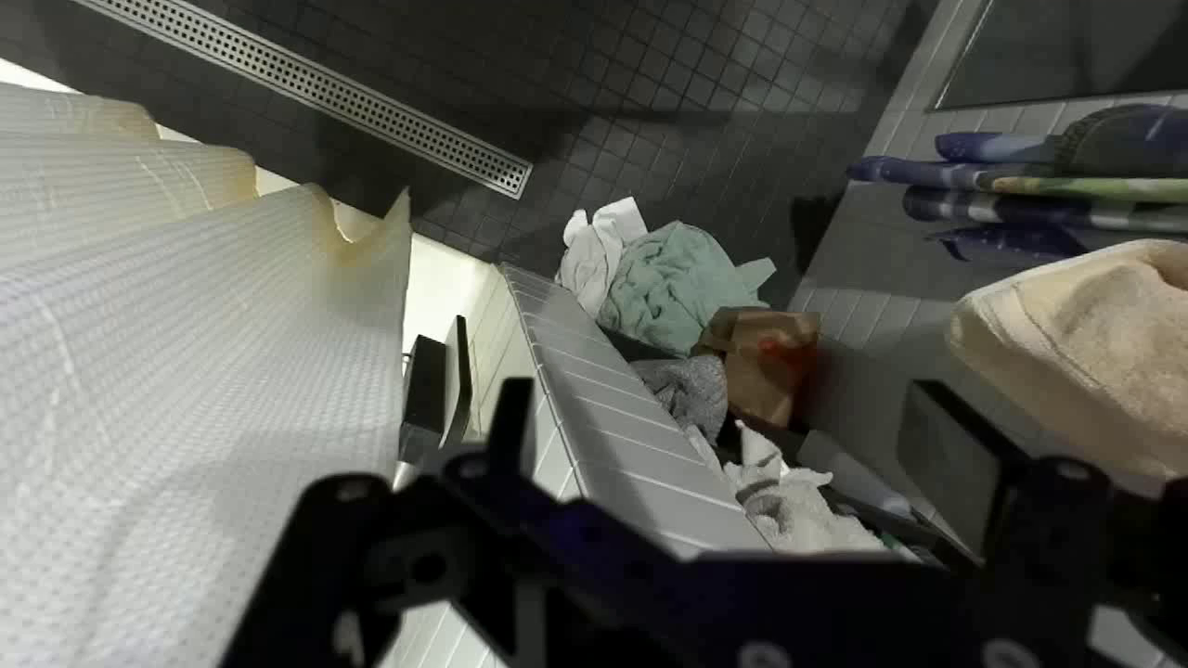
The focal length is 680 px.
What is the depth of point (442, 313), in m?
1.102
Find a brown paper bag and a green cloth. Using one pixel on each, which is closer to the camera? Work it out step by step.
Brown paper bag: pixel (761, 340), depth ≈ 113.8 cm
Green cloth: pixel (678, 276), depth ≈ 131.7 cm
Comparison: 113.8 < 131.7
Answer: brown paper bag
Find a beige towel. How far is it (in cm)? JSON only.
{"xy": [1070, 332], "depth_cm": 54.5}
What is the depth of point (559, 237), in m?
1.311
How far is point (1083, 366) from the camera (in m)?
0.532
